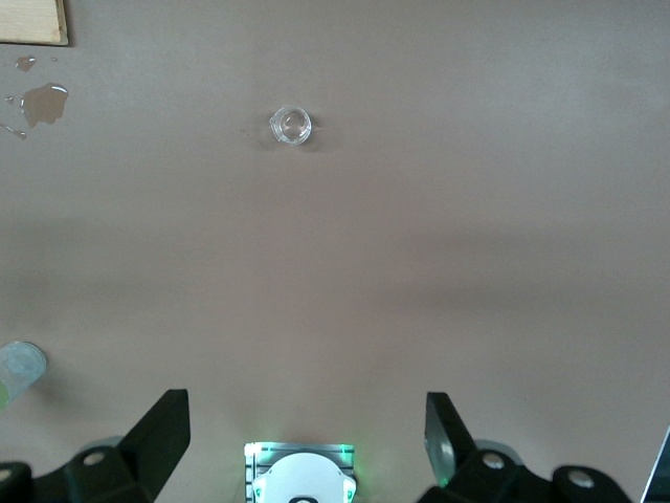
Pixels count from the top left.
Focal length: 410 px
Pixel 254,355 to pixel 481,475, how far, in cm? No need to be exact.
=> approximately 61 cm
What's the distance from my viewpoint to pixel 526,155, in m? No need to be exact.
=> approximately 0.59 m
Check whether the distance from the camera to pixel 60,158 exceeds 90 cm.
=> no
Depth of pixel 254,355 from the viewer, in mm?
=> approximately 672 mm
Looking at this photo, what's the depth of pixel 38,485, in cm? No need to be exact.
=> approximately 10 cm
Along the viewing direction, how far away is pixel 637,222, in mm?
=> approximately 621 mm
